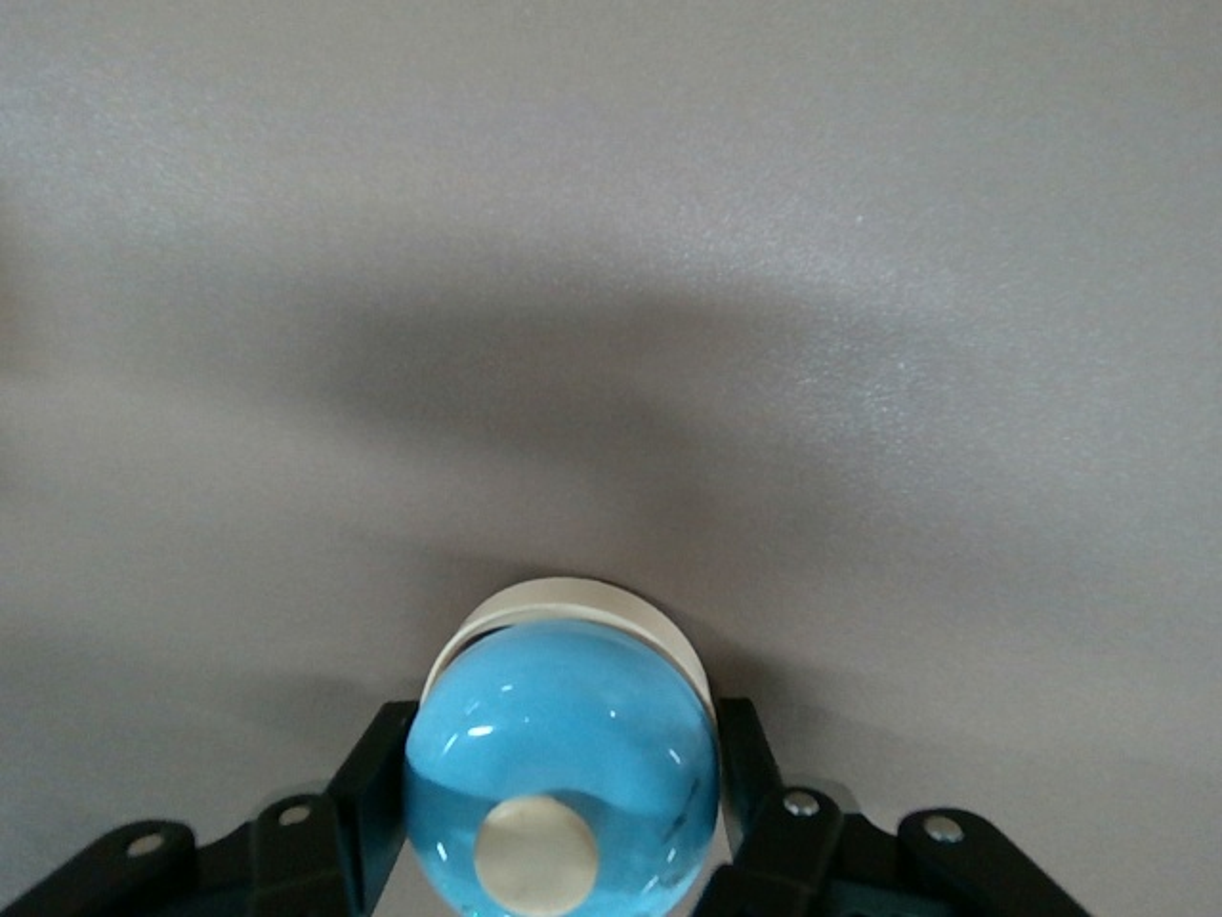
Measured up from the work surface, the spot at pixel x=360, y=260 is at 0.0 cm.
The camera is 14.6 cm above the work surface.
